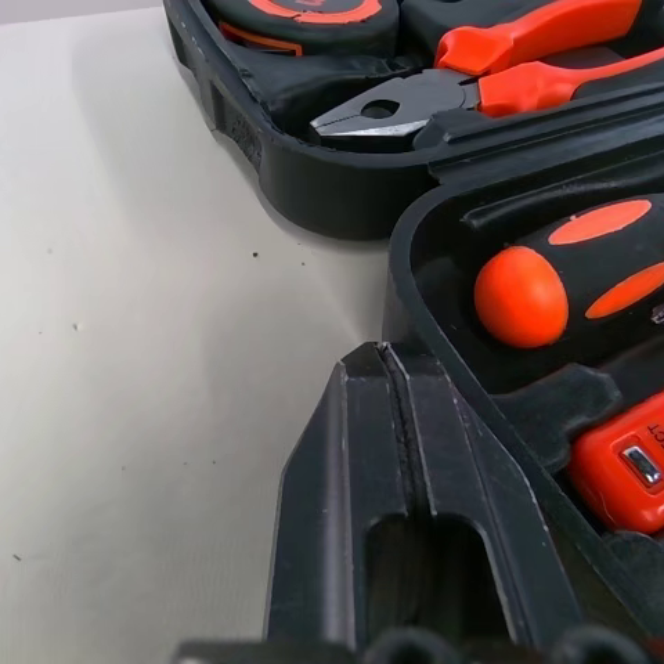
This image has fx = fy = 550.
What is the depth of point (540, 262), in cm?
11.2
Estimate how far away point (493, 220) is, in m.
0.126
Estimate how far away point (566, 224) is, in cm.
11.9
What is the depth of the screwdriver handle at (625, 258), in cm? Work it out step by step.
True size ~ 2.3 cm
Opposite edges: (599, 204), (645, 297)
Size in the image = sqrt((645 - 599)**2 + (297 - 204)**2) = 104 px
Distance from the camera = focal length * true size / size in the image = 550 * 2.3 / 104 = 12.2 cm
